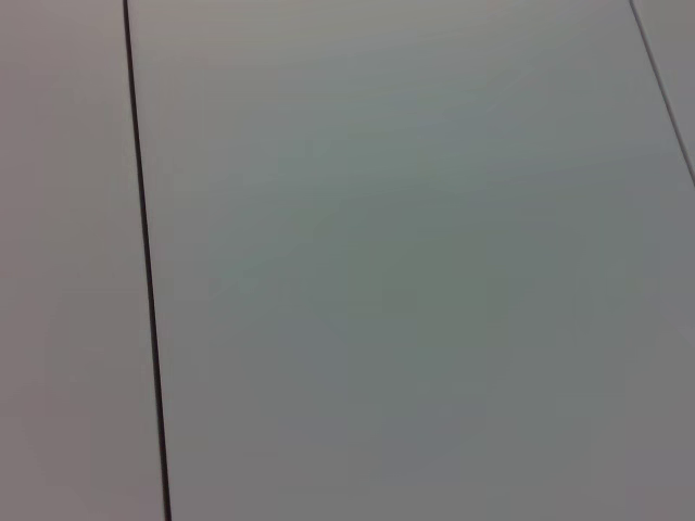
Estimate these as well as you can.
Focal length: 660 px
Identify whichever of pixel 664,460 and pixel 546,66 lies farther from the camera.
Pixel 546,66
Estimate, in the real 3D scene, the distance from pixel 492,140 to pixel 580,202.
About 3.0 in
Looking at this photo, what's the depth of pixel 579,282?
About 17.9 in
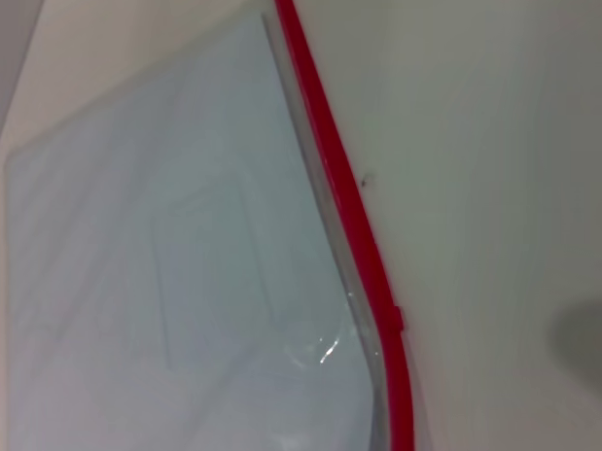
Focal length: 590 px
Identify whichever of pixel 279,431 and pixel 295,172 lies farther from the camera.
Pixel 295,172
Estimate, in the real 3D scene, the distance from pixel 216,92 to pixel 569,365.
About 9.2 in
Looking at this photo, what's the depth of pixel 161,205?
About 13.0 in
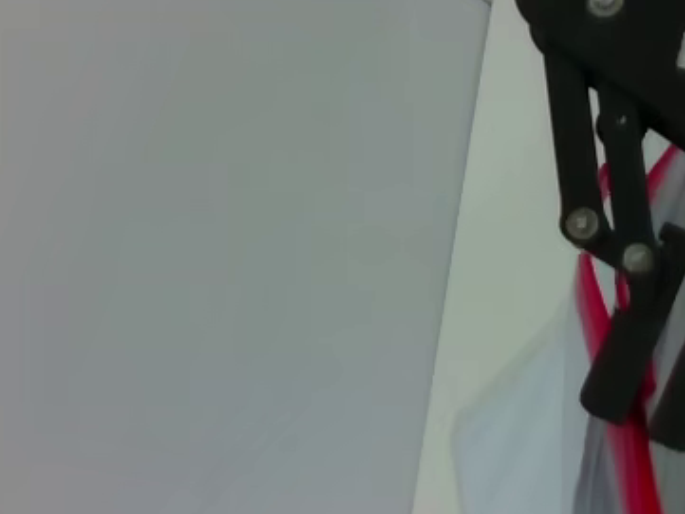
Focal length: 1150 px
Identify whichever of pixel 35,376 and pixel 520,177 lies farther from the camera.
Pixel 520,177
Estimate, in the real 3D scene, the distance from pixel 35,376 to pixel 388,365.
About 6.4 in
Looking at this photo, what's the depth of pixel 388,365?
About 20.7 in
